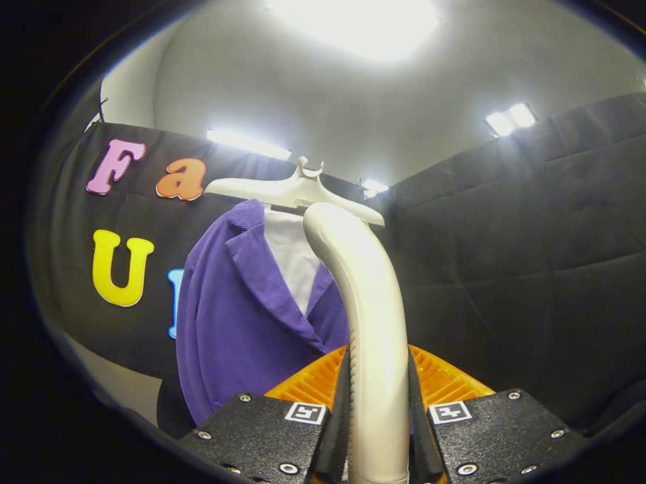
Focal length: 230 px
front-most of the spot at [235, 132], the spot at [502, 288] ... the spot at [502, 288]
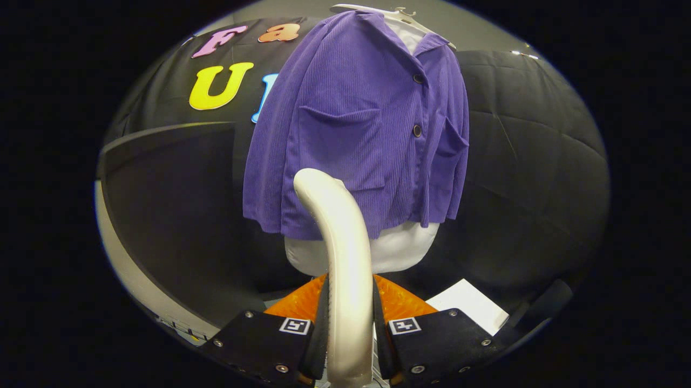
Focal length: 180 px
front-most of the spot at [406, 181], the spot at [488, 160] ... the spot at [406, 181]
